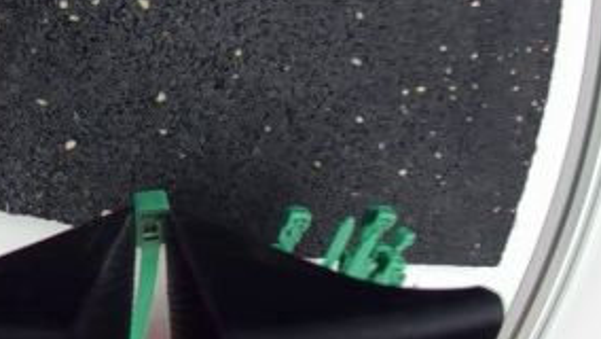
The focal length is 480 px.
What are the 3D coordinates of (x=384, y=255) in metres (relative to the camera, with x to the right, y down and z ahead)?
(0.033, 0.033, 0.182)

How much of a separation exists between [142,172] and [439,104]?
7.14 inches

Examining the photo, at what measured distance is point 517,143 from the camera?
0.342 m

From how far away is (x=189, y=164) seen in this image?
22.5cm

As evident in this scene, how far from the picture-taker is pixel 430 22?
0.272 metres

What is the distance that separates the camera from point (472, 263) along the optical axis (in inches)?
13.91

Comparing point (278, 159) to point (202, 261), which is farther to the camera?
point (278, 159)

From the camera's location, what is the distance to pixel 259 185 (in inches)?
9.68

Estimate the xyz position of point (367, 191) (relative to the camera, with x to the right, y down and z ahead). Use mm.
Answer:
(39, 13, 281)

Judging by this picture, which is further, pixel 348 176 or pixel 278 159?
pixel 348 176

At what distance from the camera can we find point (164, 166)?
8.64 inches

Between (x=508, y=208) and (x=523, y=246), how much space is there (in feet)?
0.264

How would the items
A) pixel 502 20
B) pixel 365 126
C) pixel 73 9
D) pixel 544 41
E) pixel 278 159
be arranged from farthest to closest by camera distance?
pixel 544 41
pixel 502 20
pixel 365 126
pixel 278 159
pixel 73 9

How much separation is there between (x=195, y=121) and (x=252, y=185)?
46mm

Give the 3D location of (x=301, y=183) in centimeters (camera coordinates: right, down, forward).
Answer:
(0.1, 0.7, 25.8)

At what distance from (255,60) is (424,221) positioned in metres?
0.161

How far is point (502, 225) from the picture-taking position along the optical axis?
0.359 meters

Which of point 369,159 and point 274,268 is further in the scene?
point 369,159

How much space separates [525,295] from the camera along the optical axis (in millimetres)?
427

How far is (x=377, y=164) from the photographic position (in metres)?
0.279

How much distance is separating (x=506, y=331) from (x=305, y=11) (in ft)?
1.248

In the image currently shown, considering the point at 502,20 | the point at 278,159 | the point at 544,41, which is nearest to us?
the point at 278,159

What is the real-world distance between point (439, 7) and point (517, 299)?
11.97 inches
